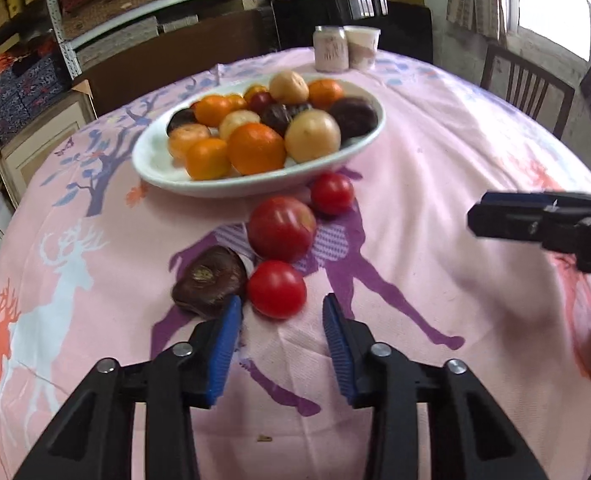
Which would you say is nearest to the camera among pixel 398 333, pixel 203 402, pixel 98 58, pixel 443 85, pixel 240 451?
pixel 203 402

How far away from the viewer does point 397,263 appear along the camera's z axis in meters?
0.154

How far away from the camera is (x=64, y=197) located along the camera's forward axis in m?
0.241

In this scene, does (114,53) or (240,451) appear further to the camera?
(114,53)

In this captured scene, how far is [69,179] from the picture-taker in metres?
0.271

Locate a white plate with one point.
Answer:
[153, 166]

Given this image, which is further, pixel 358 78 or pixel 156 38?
pixel 156 38

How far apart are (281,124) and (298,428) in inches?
7.96

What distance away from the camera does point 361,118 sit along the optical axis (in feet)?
0.565

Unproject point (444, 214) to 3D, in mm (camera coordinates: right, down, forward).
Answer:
(114, -19, 174)

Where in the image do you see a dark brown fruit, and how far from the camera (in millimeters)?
(209, 281), 133 millimeters

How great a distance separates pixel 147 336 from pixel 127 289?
0.042 metres

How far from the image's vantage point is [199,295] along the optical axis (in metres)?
0.128

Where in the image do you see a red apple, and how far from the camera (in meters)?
[282,228], 0.138 meters

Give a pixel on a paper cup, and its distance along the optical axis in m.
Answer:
(363, 46), 0.376 m

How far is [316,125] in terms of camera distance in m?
0.158

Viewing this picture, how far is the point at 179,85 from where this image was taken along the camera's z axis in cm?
44.1

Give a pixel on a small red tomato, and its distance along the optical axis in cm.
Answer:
[277, 289], 12.5 cm

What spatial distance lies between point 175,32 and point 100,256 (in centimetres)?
110.1

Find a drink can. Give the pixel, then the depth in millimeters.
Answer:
(330,48), 371 millimeters

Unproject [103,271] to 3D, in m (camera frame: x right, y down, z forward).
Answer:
(-0.150, 0.025, 0.163)

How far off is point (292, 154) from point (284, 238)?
6.5 centimetres

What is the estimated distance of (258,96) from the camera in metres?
0.239
